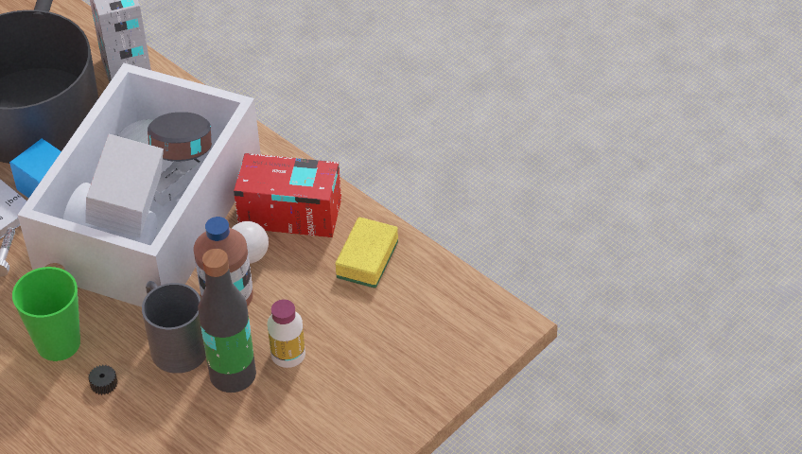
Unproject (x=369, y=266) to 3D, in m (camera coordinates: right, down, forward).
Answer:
(-0.042, 0.052, 2.474)

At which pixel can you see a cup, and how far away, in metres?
[49, 311], 2.436 metres

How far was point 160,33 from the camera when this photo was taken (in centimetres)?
384.7

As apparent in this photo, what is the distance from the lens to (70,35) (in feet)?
8.857

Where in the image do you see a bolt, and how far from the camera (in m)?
(5, 252), 2.522 m

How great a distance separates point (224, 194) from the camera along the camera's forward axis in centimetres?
255.1

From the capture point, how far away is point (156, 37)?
3840 millimetres

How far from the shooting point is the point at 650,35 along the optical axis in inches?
149.93

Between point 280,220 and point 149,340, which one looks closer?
point 149,340

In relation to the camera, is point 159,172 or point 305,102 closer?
point 159,172

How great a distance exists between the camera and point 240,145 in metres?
2.558

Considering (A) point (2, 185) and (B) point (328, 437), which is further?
(A) point (2, 185)

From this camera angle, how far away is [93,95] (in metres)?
2.662

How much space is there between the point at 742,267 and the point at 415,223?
0.605 metres

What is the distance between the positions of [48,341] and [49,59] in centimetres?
54.8

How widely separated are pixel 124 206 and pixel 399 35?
59.64 inches

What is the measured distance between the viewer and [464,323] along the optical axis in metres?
2.448

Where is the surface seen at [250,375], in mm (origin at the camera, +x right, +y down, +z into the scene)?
(-191, 188, 2377)

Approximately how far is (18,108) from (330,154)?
1118 mm
